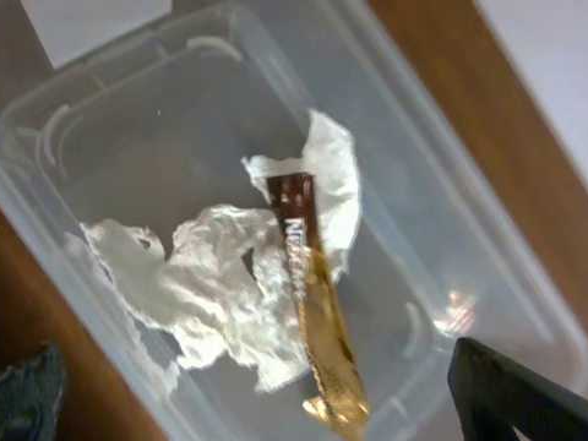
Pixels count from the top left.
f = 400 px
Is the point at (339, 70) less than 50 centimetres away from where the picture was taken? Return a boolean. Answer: True
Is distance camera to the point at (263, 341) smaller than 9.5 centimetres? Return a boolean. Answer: False
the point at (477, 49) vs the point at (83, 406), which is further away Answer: The point at (477, 49) is the more distant one.
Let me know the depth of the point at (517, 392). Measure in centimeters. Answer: Maybe 7 centimetres.
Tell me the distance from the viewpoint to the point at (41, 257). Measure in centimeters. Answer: Around 23 centimetres.
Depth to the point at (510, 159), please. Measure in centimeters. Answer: Maybe 36 centimetres.
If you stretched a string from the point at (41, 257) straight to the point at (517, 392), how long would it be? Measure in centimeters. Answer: ~25 centimetres
